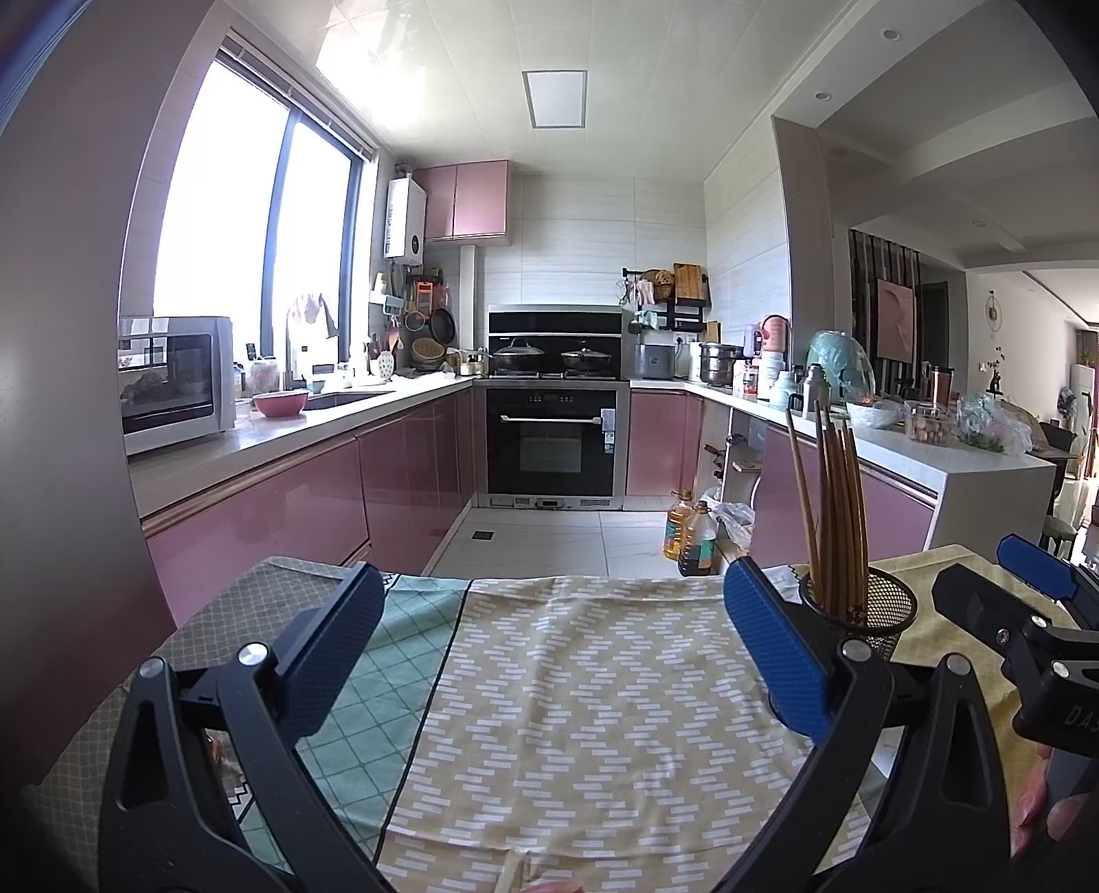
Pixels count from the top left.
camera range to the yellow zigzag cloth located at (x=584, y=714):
24.8 cm.
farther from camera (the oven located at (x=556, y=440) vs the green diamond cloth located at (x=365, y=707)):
The oven.
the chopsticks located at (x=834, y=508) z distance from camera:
25.8 cm.
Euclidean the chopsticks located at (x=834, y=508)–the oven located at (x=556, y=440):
225.3 cm.
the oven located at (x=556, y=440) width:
82.8 cm.
